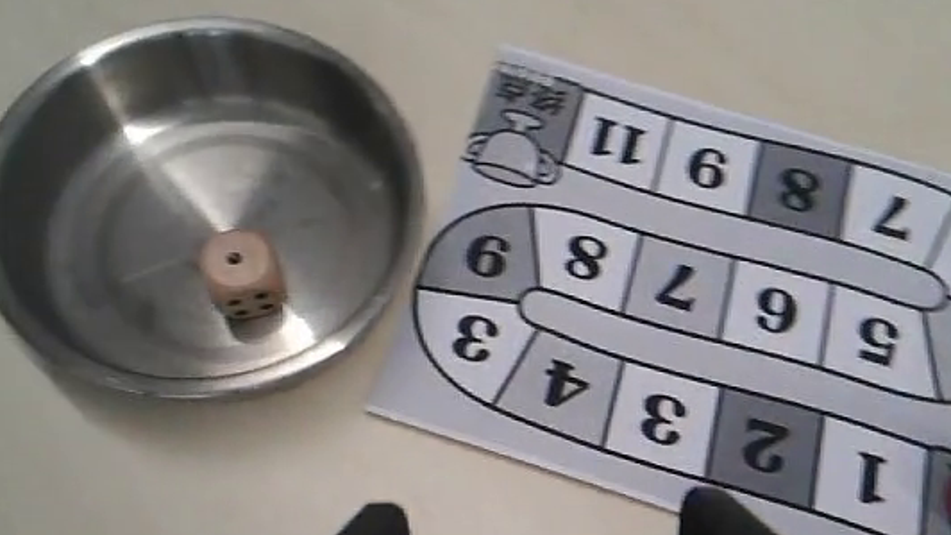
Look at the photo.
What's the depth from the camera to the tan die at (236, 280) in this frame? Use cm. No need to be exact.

It's about 36 cm away.

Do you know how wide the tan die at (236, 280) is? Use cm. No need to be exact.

Maybe 3 cm.

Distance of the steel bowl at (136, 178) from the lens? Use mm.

The depth is 407 mm.

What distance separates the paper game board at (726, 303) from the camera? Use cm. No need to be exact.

Its depth is about 41 cm.

